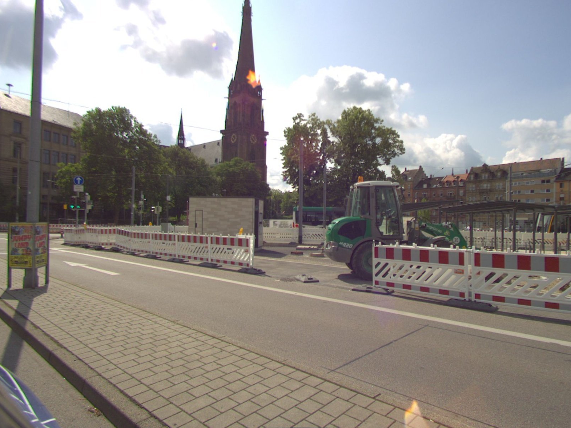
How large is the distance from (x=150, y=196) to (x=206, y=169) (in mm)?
15630

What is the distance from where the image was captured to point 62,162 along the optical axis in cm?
7364

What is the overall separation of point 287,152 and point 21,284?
53798 mm

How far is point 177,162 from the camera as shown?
70.7 meters

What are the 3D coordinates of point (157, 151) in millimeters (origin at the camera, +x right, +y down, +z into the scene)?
(-22367, -10663, 63581)

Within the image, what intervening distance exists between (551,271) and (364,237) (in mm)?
4536

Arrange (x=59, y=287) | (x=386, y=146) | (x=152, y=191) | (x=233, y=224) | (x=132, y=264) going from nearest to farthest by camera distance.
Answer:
(x=59, y=287) < (x=132, y=264) < (x=233, y=224) < (x=386, y=146) < (x=152, y=191)

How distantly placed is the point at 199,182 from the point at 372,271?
67.5 metres

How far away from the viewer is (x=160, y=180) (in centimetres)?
6397

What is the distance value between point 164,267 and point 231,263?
2330 mm

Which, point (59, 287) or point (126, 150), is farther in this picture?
point (126, 150)

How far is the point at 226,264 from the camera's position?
12009mm

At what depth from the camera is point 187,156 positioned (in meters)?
72.8

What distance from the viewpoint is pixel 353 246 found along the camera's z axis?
974cm

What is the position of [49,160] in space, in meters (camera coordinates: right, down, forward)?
(-45.48, -10.08, 70.98)

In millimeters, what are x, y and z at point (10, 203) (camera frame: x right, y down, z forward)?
(-42348, -1561, 56954)

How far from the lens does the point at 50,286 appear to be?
7.31 meters

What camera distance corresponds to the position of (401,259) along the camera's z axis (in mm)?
7590

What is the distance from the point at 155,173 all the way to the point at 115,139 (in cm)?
796

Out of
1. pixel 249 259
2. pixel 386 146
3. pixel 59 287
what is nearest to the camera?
pixel 59 287

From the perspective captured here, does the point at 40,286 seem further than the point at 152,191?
No

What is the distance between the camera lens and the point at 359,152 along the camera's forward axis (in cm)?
5897
